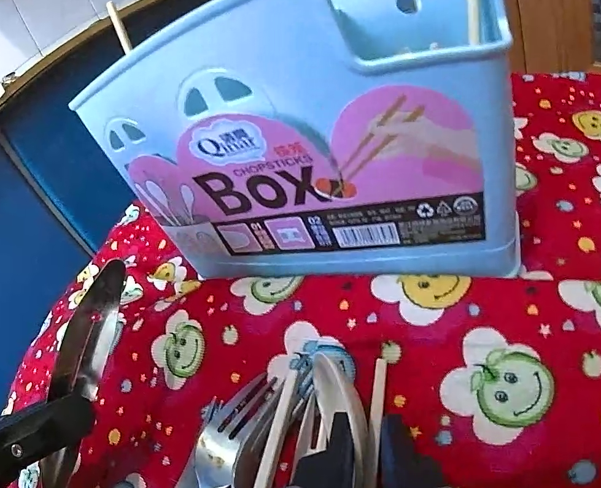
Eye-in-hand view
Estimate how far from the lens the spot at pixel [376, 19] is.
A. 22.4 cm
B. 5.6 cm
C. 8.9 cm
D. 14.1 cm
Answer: D
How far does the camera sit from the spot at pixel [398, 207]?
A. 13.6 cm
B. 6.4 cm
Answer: A
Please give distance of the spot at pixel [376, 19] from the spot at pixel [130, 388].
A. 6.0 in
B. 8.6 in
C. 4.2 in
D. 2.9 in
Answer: B
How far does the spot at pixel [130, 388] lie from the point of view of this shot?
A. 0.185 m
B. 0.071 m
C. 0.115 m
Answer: A
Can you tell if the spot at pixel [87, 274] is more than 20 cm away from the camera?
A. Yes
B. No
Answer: A
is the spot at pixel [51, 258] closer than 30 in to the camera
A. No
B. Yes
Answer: B
